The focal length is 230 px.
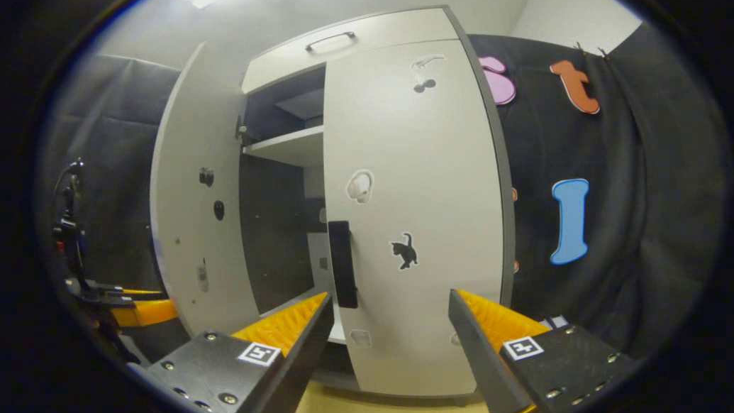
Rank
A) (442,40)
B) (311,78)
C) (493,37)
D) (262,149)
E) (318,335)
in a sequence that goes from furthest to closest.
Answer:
(493,37) > (262,149) > (311,78) > (442,40) > (318,335)

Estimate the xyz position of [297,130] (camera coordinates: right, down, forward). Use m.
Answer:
(-0.219, -0.264, 0.651)

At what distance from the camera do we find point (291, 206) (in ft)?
2.084

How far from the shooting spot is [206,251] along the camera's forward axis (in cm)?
33.0

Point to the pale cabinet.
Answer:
(413, 372)

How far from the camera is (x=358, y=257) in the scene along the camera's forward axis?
315mm

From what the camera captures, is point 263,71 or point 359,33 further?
point 263,71

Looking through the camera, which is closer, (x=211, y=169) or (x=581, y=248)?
(x=211, y=169)

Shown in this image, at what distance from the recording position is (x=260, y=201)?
512 mm

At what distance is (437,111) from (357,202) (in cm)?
18.6

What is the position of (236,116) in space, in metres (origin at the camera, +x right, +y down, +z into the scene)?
(-0.290, -0.218, 0.408)

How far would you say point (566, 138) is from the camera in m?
0.484

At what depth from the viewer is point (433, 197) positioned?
28.5cm

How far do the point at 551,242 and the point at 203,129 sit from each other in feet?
3.066

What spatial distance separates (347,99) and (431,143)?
6.41 inches

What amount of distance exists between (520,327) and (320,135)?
437mm

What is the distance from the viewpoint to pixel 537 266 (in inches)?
21.39

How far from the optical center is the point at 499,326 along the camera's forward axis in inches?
3.50
